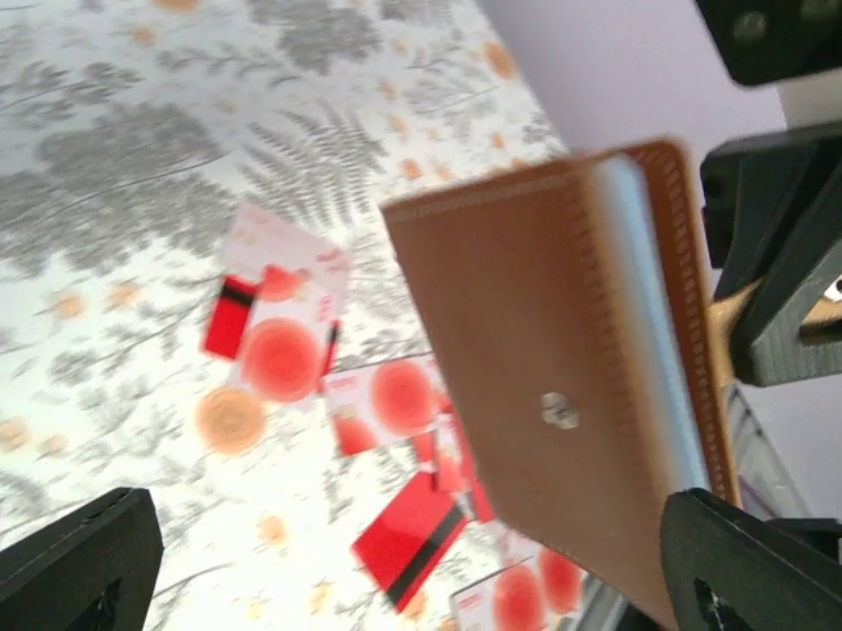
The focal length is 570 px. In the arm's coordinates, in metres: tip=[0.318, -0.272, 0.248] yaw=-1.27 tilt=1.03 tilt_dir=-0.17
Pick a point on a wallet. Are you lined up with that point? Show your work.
Wallet: pixel (586, 447)
Going straight down, the gripper lands at: (114, 558)
Gap right in the image ≈ 0.062 m
Gap up in the image ≈ 0.020 m
Image right, in the arm's axes = (cos(yaw), sin(yaw)) = (cos(-1.27), sin(-1.27)) = (0.296, -0.955)
Image up, in the arm's axes = (-sin(yaw), cos(yaw)) = (0.955, 0.296)
Move = gap right × image right + gap up × image up = 0.062 × (0.296, -0.955) + 0.020 × (0.955, 0.296) = (0.037, -0.053) m
Target = tip + move = (0.318, -0.272) + (0.037, -0.053) = (0.355, -0.325) m
Length of the move = √(0.037² + (-0.053)²) = 0.065 m
Lined up (within 0.02 m)? 0.065 ≥ 0.02, so no
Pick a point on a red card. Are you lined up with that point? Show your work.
Red card: pixel (400, 548)
Going straight down, the gripper lands at: (114, 558)
Gap right in the image ≈ 0.169 m
Gap up in the image ≈ 0.008 m
Image right, in the arm's axes = (cos(yaw), sin(yaw)) = (cos(-1.27), sin(-1.27)) = (0.296, -0.955)
Image up, in the arm's axes = (-sin(yaw), cos(yaw)) = (0.955, 0.296)
Move = gap right × image right + gap up × image up = 0.169 × (0.296, -0.955) + 0.008 × (0.955, 0.296) = (0.058, -0.159) m
Target = tip + move = (0.318, -0.272) + (0.058, -0.159) = (0.376, -0.431) m
Length of the move = √(0.058² + (-0.159)²) = 0.169 m
Lined up (within 0.02 m)? 0.169 ≥ 0.02, so no
